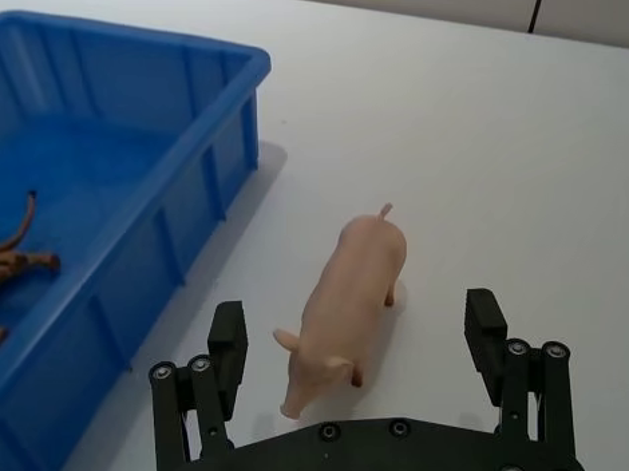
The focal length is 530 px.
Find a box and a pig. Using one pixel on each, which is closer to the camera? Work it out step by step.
Box: at (212, 177), depth ≈ 26.3 cm
Pig: at (345, 303), depth ≈ 19.8 cm
Compare the depths: 19.8 < 26.3
Closer: pig
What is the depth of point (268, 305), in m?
0.25
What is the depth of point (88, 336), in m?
0.18
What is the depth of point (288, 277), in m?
0.27
